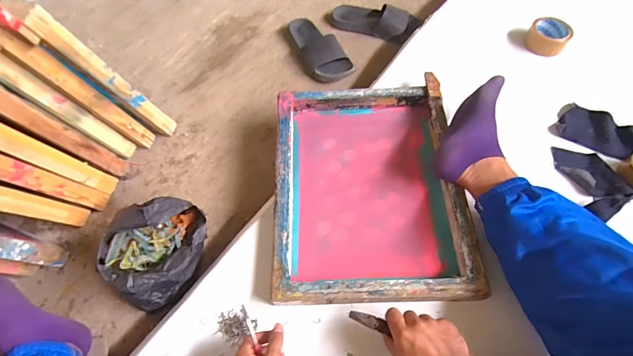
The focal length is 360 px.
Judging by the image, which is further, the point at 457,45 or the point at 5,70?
the point at 457,45

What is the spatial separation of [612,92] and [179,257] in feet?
4.160

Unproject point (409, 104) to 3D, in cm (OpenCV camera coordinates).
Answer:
(20.4, -15.9, 78.9)

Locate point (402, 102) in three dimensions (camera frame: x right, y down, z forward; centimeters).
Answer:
(18.9, -16.6, 79.3)

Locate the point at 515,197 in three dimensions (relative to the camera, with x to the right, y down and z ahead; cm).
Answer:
(31.7, 3.1, 57.7)

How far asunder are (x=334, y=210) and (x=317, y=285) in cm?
15.9

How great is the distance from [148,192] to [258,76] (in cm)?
40.8

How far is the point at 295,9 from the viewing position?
110.8 cm

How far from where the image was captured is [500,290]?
580 mm

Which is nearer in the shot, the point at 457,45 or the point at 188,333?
the point at 188,333

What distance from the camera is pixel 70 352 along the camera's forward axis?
54.7 cm

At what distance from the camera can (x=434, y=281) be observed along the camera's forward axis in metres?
0.591

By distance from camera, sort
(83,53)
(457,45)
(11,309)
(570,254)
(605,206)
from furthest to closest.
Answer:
(457,45) → (605,206) → (83,53) → (11,309) → (570,254)

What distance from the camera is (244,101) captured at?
940 millimetres

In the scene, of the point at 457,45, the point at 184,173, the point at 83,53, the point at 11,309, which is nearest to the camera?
the point at 11,309

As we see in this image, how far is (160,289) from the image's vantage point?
2.178 feet

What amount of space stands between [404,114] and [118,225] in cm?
59.2

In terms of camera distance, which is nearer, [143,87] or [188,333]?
[188,333]

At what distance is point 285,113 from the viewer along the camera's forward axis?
2.536 ft

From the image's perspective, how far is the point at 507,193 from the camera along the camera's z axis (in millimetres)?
588

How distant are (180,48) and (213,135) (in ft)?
1.148

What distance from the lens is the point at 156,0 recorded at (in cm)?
117.1

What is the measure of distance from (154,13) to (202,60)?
29.3 centimetres
